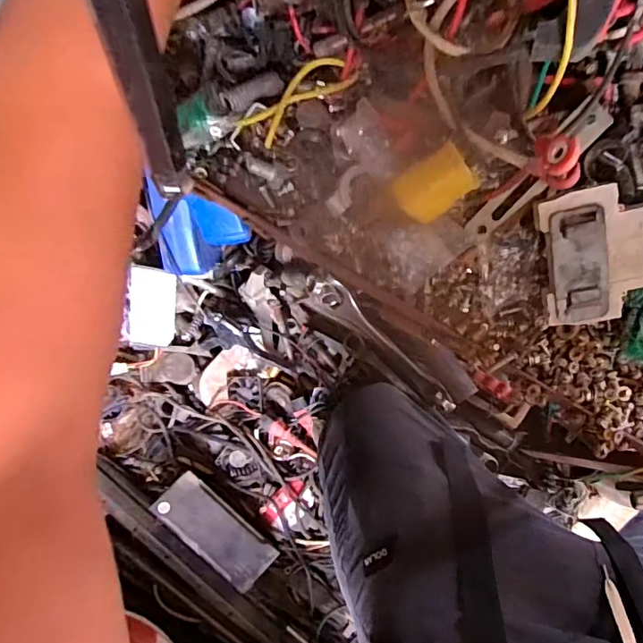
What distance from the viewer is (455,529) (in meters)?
0.433

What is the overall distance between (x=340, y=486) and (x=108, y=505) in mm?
360

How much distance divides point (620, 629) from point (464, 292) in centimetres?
32.6

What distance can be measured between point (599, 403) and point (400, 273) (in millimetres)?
155

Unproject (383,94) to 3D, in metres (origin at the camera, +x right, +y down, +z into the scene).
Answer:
(0.040, -0.137, 0.326)

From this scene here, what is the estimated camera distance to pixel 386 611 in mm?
419

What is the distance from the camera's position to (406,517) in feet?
1.465

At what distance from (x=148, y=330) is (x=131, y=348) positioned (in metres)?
0.058

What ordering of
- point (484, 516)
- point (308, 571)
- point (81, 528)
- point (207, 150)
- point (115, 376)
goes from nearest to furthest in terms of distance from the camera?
1. point (81, 528)
2. point (207, 150)
3. point (484, 516)
4. point (308, 571)
5. point (115, 376)

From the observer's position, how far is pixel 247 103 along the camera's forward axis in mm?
340

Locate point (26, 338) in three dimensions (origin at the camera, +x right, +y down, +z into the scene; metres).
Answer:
(-0.099, 0.007, 0.187)

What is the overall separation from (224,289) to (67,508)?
0.587 metres

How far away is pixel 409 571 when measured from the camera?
16.60 inches

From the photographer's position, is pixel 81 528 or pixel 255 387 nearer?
pixel 81 528

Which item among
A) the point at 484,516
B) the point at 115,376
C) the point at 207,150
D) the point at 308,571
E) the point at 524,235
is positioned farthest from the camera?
the point at 115,376

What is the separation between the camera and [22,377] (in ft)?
0.599

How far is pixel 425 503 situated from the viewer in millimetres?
453

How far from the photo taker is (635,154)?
294mm

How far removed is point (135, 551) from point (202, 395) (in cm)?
22.8

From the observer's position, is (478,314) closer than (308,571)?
Yes

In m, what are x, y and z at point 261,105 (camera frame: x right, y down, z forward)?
(-0.034, -0.130, 0.337)

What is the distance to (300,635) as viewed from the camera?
2.112ft

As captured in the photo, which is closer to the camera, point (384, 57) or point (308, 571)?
point (384, 57)
